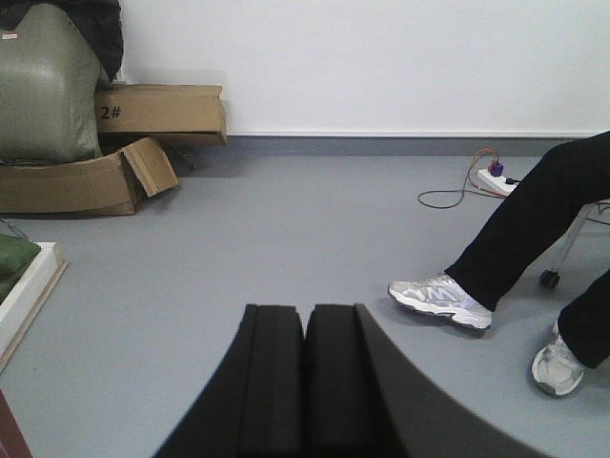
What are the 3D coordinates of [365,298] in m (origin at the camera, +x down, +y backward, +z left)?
(0.268, -1.484, -0.192)

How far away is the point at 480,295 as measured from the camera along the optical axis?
1348 millimetres

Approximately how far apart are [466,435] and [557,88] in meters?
2.486

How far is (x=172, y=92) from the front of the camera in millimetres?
2003

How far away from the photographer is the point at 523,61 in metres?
2.121

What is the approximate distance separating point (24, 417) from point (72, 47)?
1.265 m

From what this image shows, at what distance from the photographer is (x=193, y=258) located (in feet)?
5.391

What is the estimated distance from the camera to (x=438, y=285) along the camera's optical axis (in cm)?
139.2

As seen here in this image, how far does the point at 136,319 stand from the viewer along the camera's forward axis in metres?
1.388

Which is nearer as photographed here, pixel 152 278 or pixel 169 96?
pixel 152 278

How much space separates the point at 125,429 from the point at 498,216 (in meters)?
1.117

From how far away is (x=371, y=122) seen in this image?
7.514ft

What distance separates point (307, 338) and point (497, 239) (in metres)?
1.359

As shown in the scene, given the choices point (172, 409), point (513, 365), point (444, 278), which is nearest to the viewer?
point (172, 409)

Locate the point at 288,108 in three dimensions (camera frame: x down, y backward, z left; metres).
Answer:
(-0.498, -2.240, 0.077)

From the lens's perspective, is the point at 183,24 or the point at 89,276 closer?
the point at 89,276

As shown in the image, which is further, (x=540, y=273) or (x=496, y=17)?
(x=496, y=17)

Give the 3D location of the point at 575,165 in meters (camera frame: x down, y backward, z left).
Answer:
(-0.124, -1.235, -0.704)

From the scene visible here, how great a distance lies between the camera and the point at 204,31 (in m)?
2.038

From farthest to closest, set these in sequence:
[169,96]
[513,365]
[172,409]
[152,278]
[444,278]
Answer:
1. [169,96]
2. [152,278]
3. [444,278]
4. [513,365]
5. [172,409]

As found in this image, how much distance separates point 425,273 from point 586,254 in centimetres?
62.4

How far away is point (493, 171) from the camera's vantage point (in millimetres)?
2170

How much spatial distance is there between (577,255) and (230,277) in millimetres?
1239
